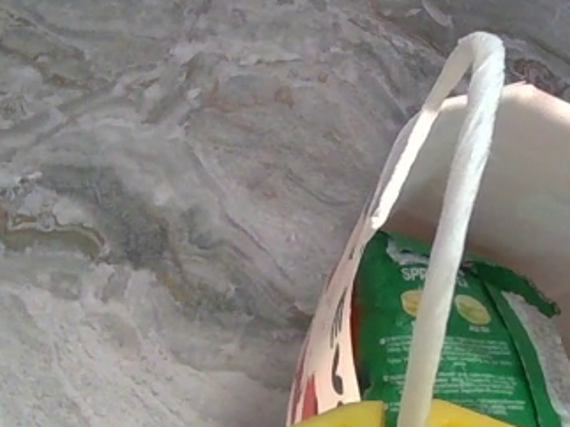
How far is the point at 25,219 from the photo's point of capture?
0.416m

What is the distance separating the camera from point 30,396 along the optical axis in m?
0.382

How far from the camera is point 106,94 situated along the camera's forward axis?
0.455m

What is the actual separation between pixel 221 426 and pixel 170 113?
0.196 m

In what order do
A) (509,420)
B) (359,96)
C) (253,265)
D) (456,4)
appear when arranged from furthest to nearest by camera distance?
(456,4) > (359,96) > (253,265) > (509,420)

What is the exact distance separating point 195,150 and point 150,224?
0.057 metres

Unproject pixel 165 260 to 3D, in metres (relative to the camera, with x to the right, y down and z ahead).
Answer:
(-0.069, 0.027, 0.422)

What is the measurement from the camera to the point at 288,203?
0.451 metres

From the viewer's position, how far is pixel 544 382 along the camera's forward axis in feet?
0.863

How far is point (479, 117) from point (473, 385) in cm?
19.6

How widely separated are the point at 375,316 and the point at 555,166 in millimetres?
81

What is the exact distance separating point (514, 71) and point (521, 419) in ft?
1.178

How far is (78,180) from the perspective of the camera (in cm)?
43.0

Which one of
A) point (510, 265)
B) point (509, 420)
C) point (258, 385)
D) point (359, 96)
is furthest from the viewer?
point (359, 96)

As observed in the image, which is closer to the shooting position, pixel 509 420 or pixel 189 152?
pixel 509 420

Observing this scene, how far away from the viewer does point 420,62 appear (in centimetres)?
51.7

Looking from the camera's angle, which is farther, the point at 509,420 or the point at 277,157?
the point at 277,157

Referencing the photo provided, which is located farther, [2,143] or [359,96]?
[359,96]

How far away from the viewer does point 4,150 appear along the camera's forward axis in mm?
429

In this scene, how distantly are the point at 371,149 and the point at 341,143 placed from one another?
0.022 m

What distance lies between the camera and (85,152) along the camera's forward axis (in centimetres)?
43.8

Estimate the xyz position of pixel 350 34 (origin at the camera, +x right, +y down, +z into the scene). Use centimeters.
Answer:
(4.9, -13.5, 51.4)

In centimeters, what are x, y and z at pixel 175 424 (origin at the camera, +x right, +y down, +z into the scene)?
(-5.7, 11.3, 38.9)
